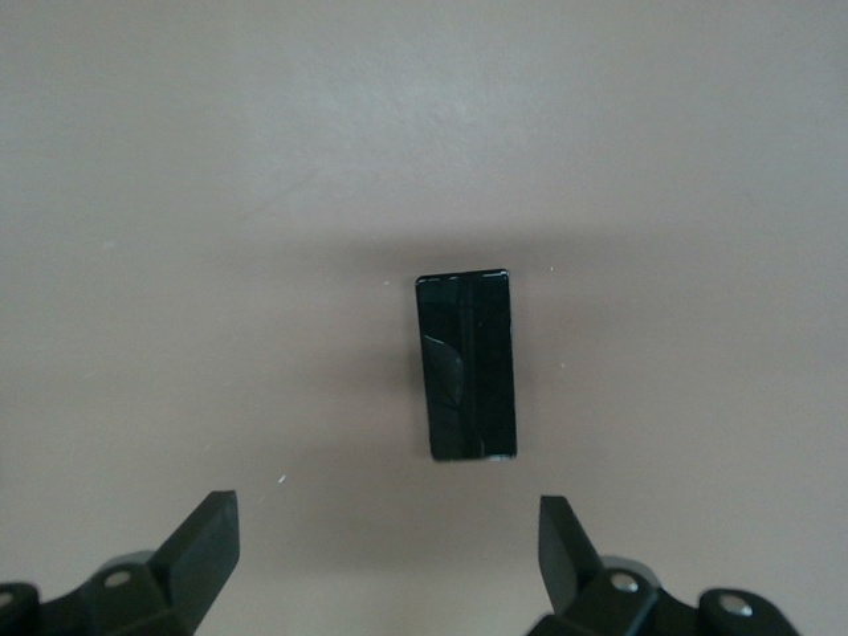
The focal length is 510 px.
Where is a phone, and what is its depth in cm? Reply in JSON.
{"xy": [464, 308], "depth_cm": 39.2}
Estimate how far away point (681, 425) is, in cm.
42.3
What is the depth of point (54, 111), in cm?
36.0
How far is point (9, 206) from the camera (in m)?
0.38
